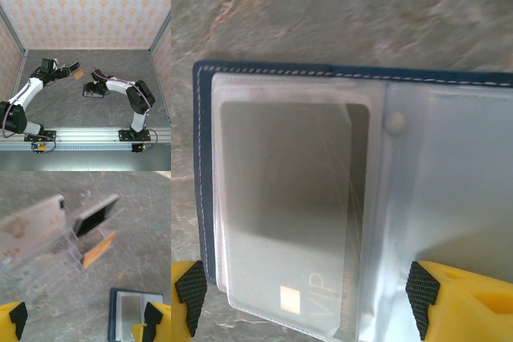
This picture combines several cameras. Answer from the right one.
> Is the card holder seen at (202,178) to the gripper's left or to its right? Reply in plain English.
Left!
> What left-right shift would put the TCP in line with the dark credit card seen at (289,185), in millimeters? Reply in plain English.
About 7 millimeters to the left.
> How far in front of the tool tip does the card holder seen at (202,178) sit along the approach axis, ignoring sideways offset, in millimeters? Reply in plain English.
Roughly 43 millimeters ahead of the tips.
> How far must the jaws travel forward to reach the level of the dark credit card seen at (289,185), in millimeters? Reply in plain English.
The dark credit card seen at (289,185) is 21 millimeters ahead.
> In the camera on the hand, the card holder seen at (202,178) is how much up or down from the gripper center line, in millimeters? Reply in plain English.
Should be 13 millimeters up.
